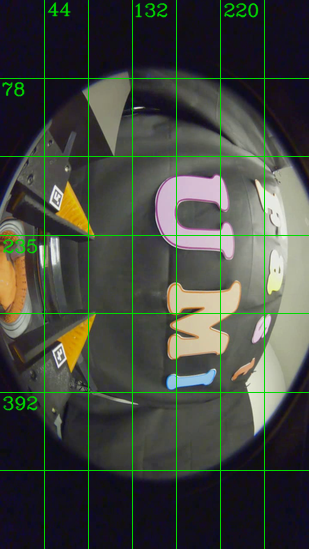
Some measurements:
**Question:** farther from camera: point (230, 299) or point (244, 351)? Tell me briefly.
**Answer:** Probably point (244, 351).

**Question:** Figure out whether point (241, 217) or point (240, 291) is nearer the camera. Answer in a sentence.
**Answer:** The closer one is point (241, 217).

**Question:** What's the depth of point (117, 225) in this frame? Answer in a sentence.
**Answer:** That's 407mm.

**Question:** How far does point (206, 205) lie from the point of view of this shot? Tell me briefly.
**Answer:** About 373mm.

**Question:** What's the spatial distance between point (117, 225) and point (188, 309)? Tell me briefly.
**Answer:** Straight line: 376mm.

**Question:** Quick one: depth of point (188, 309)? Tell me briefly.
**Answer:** Roughly 442mm.

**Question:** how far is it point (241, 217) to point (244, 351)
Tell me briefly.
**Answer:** Close to 680mm.

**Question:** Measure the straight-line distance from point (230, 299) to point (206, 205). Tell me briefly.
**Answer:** Close to 342mm.

